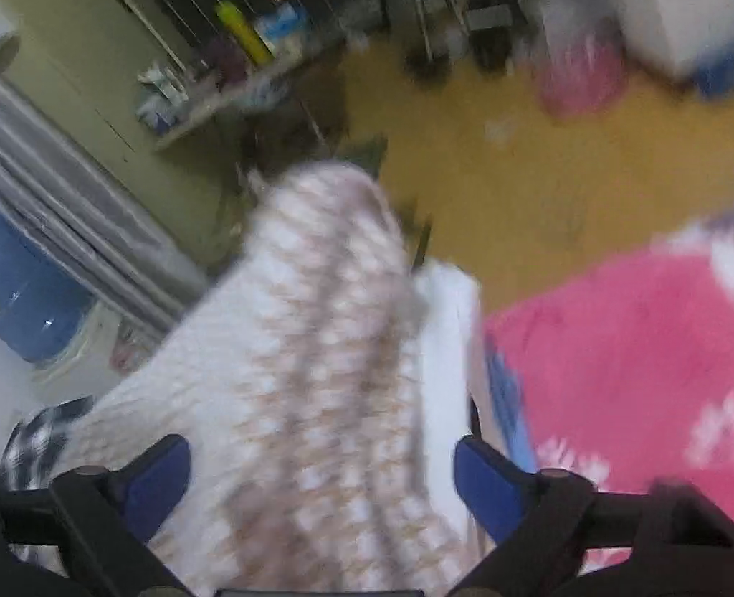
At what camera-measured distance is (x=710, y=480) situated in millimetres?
328

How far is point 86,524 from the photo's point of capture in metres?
0.069

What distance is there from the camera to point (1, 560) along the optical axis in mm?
54

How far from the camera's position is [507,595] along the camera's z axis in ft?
0.197
